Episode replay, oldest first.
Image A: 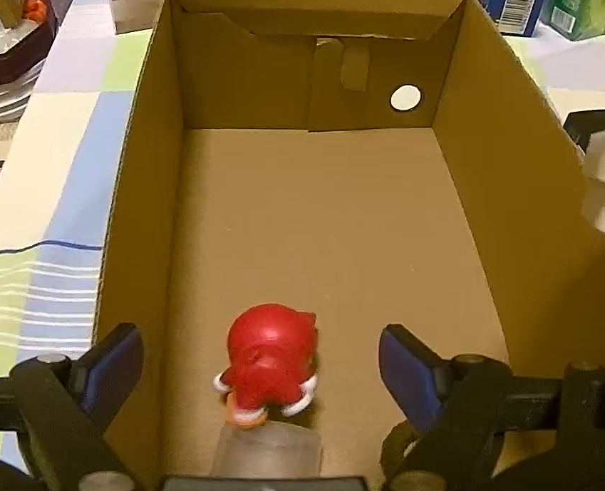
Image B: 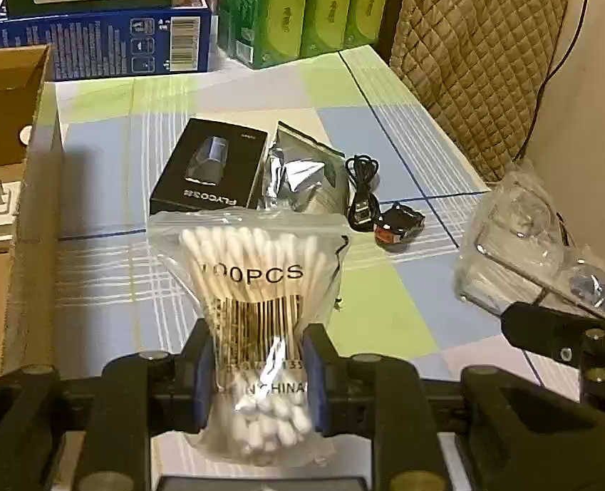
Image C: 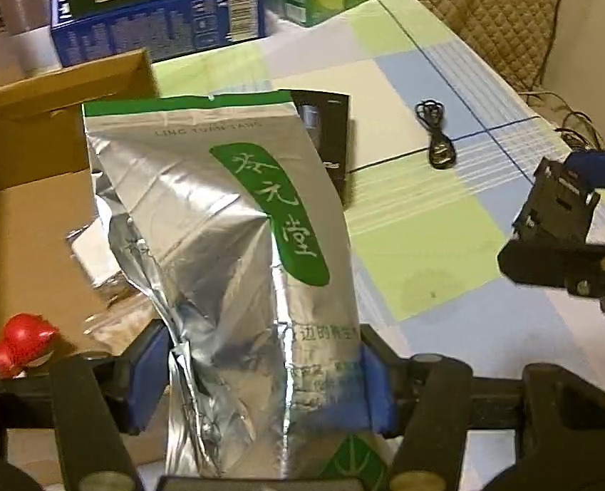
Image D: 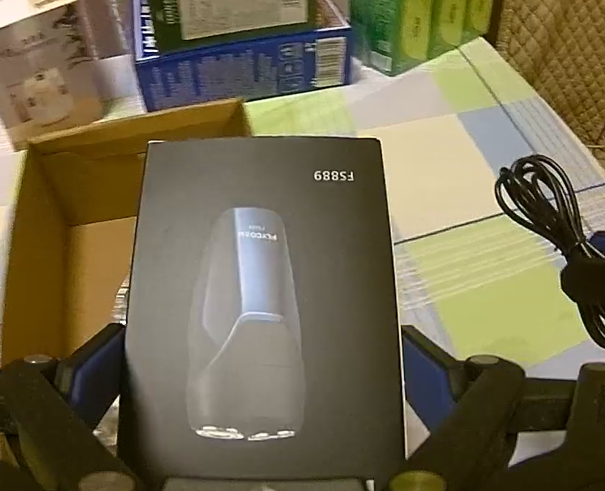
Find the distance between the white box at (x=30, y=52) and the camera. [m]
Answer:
Around 0.530 m
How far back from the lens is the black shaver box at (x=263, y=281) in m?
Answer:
Around 0.139 m
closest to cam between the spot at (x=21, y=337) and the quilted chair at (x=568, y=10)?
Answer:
The spot at (x=21, y=337)
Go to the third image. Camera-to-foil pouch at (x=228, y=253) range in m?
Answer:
Around 0.136 m
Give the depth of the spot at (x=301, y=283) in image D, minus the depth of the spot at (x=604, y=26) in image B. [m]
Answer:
-0.696 m
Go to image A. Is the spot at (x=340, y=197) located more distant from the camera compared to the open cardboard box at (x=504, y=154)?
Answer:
Yes
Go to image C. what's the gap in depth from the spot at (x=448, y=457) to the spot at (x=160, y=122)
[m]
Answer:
Around 0.087 m
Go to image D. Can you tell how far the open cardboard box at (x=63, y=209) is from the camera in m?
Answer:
Around 0.519 m
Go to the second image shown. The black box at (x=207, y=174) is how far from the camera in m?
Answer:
Around 0.445 m
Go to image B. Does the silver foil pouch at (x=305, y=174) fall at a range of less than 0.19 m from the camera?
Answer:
No
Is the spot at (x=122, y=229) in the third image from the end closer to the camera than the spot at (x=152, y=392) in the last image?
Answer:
No
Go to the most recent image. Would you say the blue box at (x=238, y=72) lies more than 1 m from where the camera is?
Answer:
No
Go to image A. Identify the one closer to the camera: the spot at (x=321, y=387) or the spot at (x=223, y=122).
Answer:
The spot at (x=321, y=387)
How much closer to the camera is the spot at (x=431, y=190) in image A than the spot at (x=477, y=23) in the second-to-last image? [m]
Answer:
0.584 m
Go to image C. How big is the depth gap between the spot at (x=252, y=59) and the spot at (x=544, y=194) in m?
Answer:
Around 0.454 m
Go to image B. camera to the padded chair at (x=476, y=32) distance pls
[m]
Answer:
Around 0.880 m
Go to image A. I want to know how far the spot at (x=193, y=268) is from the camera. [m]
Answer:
Around 0.330 m
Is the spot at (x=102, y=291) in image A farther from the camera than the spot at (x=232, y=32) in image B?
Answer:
No
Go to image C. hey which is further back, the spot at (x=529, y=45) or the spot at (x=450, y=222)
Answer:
The spot at (x=529, y=45)
